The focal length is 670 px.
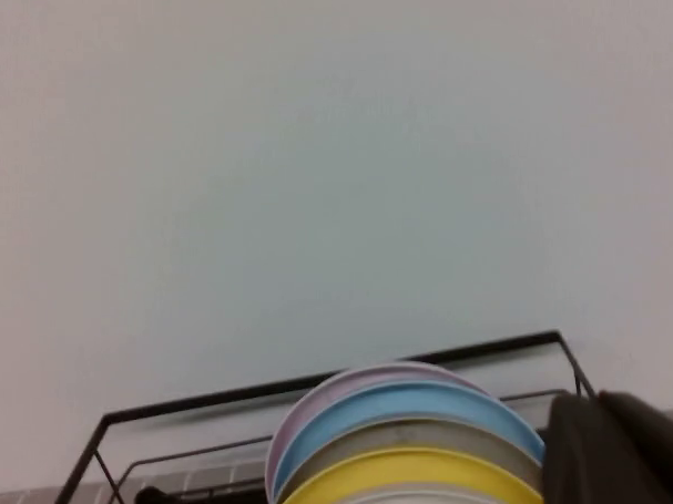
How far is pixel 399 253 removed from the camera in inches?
22.06

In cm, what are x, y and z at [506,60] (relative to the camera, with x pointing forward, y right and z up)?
(47.3, 11.7, 13.3)

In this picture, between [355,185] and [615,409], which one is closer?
[615,409]

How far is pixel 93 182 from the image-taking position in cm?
53.7

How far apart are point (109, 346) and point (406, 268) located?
0.282 metres

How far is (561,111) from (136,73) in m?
0.312

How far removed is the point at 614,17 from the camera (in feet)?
1.494

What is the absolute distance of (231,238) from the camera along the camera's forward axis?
21.98 inches

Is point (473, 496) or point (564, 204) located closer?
point (473, 496)

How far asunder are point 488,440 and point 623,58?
281mm

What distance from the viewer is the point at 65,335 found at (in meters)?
0.614

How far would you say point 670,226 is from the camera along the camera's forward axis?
1.775ft

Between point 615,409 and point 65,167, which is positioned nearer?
point 615,409

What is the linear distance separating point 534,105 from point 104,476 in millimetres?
537

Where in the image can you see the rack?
(310, 381)

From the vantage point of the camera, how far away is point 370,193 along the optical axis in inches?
21.05

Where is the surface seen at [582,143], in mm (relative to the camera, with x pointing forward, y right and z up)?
(510, 184, 81)

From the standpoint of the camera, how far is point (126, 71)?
1.625 feet
